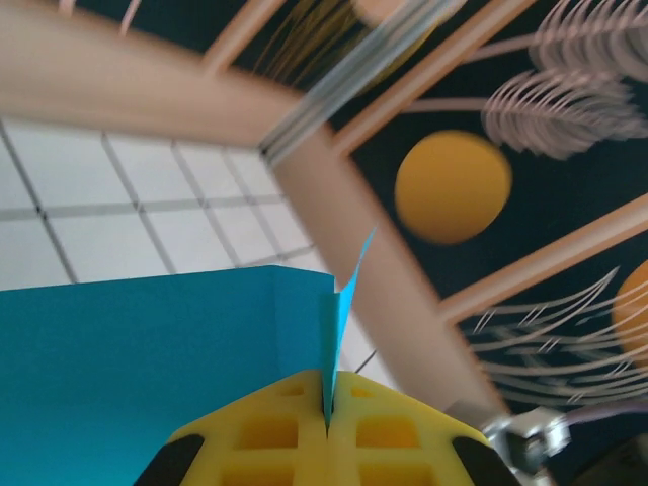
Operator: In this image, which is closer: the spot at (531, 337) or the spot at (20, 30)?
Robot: Closer: the spot at (20, 30)
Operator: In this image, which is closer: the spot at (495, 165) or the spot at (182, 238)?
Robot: Closer: the spot at (182, 238)
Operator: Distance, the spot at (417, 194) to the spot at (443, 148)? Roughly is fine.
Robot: Best guess: 0.09 m.
